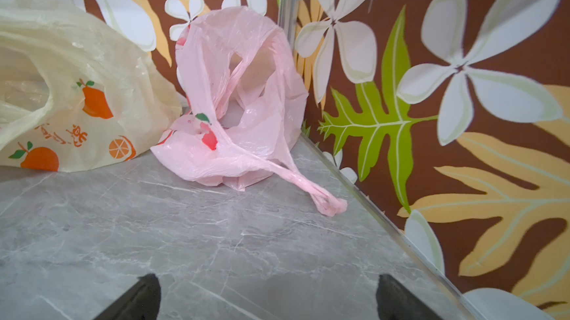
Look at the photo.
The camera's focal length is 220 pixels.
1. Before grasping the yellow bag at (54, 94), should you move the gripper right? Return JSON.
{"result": false}
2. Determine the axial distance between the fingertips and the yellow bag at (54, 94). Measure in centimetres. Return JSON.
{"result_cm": 15.5}
